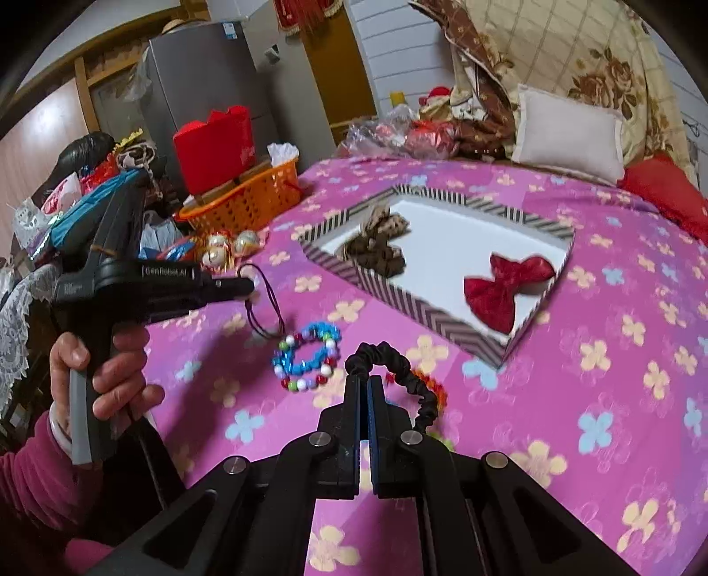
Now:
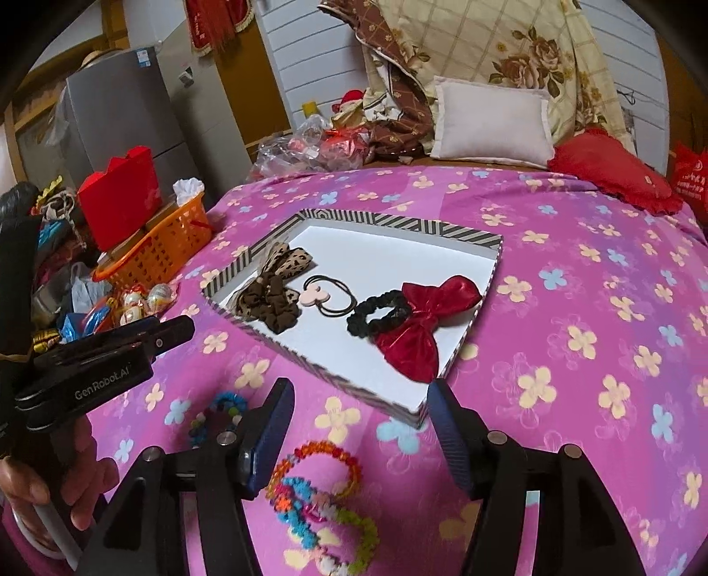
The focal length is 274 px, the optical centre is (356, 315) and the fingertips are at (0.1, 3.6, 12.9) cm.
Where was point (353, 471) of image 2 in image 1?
[439, 397]
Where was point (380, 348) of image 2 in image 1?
[468, 299]
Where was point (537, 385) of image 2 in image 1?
[595, 354]
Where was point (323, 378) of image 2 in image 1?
[420, 315]
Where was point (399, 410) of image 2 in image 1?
[490, 342]
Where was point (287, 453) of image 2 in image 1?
[379, 374]
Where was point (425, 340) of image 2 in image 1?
[507, 299]
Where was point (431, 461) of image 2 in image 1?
[507, 398]
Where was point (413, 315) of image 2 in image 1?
[498, 278]
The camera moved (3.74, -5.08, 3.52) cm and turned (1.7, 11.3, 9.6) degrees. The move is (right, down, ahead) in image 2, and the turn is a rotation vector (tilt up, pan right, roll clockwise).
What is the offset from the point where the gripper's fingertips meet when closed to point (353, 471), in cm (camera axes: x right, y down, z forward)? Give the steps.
Same point in image 1: (439, 397)
Lens distortion: too large to triangulate
Estimated depth ≈ 17.7 cm
Right of the camera ≈ -0.2 cm
Down from the camera ≈ 11.4 cm
Offset = (right, down, depth) - fingertips = (-0.2, 11.4, 17.7) - (0.1, 3.6, 12.9) = (-0.3, 7.8, 4.8) cm
If I closed now, would that point be between the fingertips? no
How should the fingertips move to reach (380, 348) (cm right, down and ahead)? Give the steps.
Same point in image 1: (468, 299)
Lens distortion: small
Corrected for the turn = (468, 299) rotated by (-1.7, -11.3, -9.6) degrees = (406, 295)
Disparity in y = 295 - 348 = -53 px
Pixels from centre = 295 - 315 = -20 px
Depth = (focal length × move down - pixels from centre × move ahead) / disparity = (274 × (-5.08) - (-20) × 3.52) / (-53) = (-1391.92 - (-70.4)) / (-53) = -1321.52 / (-53) = 24.9 cm
Right of the camera = (x - centre x) × depth / focal length = (380 - 356) × 24.9 / 274 = 2.2 cm
Down from the camera = (y - centre y) × depth / focal length = (348 - 315) × 24.9 / 274 = 3.0 cm
Offset = (right, down, depth) - fingertips = (2.2, 3.0, 24.9) - (0.1, 3.6, 12.9) = (2.1, -0.6, 12.0) cm
If I closed now, would that point be between the fingertips? no
